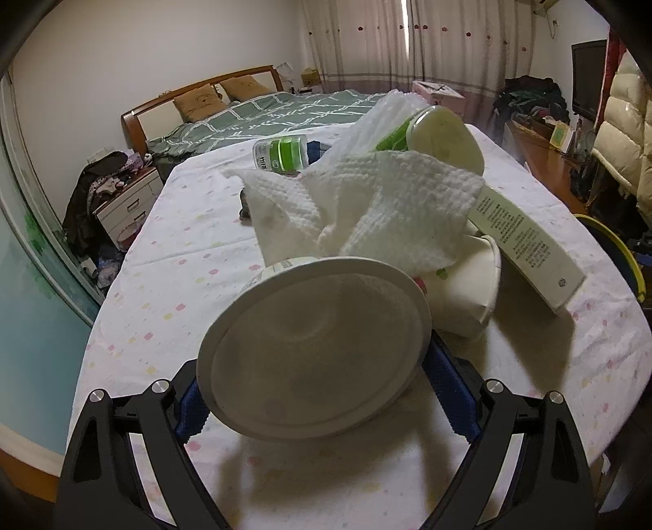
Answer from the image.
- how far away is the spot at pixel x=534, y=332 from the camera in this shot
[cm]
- Approximately 12.6 centimeters
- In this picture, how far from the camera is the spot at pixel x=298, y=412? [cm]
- Approximately 9.6 centimeters
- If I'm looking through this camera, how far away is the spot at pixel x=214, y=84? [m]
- Approximately 1.809 meters
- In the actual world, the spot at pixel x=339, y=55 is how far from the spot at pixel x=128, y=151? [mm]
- Approximately 2695 millimeters
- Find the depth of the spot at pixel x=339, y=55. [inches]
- Approximately 92.1 inches
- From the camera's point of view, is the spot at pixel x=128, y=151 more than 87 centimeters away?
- Yes
